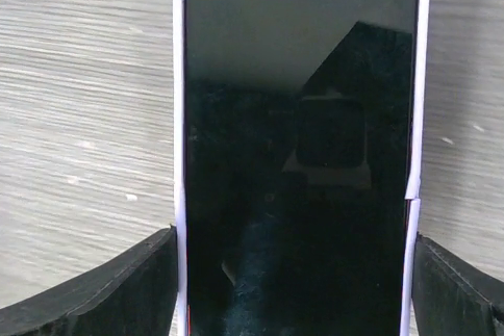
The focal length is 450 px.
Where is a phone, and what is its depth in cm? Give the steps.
Location: (299, 16)
Opposite edges: (175, 163), (420, 163)
Apparent size = 420 - 175 = 245 px
True size: about 7.0 cm
Distance from the camera = focal length * true size / apparent size = 450 * 7.0 / 245 = 12.9 cm
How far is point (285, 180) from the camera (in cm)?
12.9
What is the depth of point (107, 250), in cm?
23.6
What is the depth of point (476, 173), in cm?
17.1
